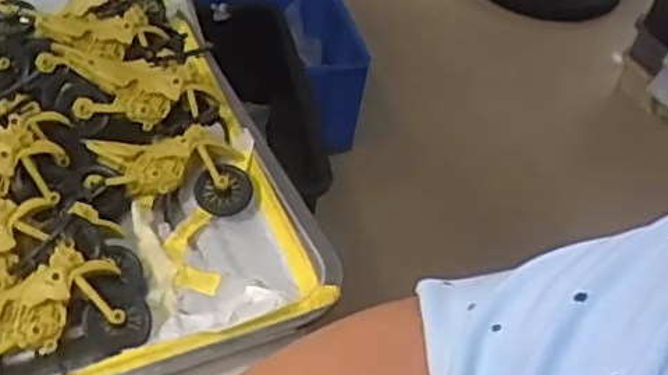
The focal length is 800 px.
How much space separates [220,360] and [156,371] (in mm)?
36

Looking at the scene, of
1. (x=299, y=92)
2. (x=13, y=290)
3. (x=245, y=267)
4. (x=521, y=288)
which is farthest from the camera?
(x=299, y=92)

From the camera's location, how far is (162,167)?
0.519 metres

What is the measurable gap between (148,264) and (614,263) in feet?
0.895

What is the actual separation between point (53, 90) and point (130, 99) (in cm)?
5.9

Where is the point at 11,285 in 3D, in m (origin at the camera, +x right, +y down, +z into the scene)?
(-0.180, 0.055, 0.432)

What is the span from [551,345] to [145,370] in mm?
208

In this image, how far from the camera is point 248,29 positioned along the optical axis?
1.303 meters

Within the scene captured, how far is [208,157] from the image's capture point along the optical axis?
52.3 cm

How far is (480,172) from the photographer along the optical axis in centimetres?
218.0

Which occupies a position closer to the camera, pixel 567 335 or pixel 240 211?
pixel 567 335

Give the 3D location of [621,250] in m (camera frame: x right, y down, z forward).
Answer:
(0.112, 0.025, 0.333)

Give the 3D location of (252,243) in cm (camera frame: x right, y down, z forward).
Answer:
(-5.3, 3.6, 51.6)

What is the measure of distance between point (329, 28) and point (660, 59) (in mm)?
755

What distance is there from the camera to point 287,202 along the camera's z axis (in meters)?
0.525

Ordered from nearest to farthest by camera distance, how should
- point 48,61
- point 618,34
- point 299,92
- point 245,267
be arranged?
point 245,267
point 48,61
point 299,92
point 618,34

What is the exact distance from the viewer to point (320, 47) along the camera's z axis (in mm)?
1770

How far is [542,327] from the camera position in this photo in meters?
0.342

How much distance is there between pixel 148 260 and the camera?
48.8 cm

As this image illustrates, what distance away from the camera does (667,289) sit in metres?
0.297

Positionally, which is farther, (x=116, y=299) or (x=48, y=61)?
(x=48, y=61)

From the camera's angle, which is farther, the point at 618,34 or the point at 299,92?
the point at 618,34

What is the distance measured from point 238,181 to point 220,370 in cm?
13.8
